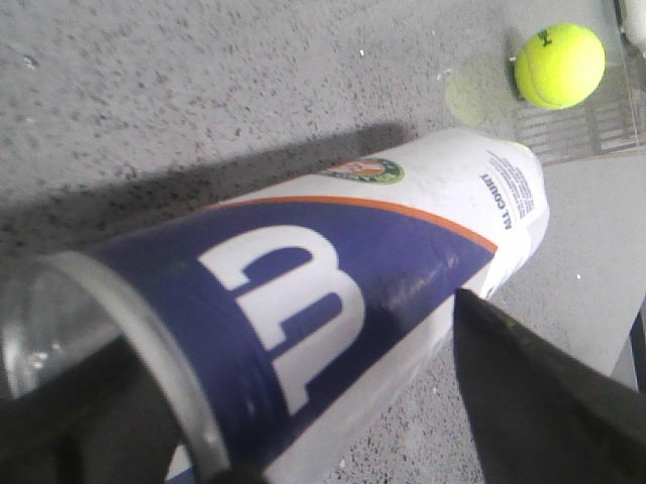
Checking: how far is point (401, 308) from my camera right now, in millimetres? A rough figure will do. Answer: 119 mm
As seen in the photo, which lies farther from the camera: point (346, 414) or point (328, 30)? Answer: point (328, 30)
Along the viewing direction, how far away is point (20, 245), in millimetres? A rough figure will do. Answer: 126 mm
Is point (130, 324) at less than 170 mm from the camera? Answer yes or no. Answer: yes
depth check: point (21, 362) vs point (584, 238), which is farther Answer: point (584, 238)
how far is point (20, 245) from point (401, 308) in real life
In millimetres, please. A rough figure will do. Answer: 96 mm
